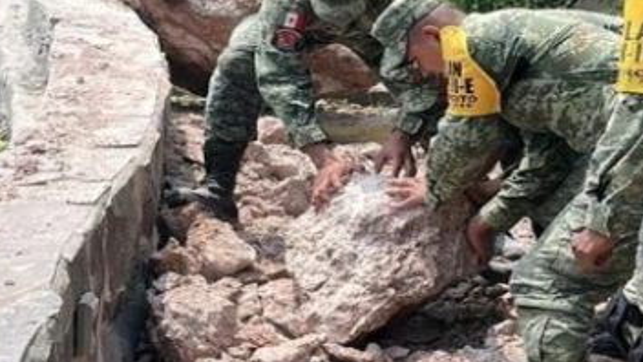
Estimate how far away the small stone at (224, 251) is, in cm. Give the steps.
Endpoints: (184, 252), (256, 252)
Physical size ~ 24.2 cm
Size in pixels = 256 - 184 = 72 px
Focal length ~ 1440 px
Distance = focal length * physical size / size in pixels = 1440 * 24.2 / 72 = 484.0 cm
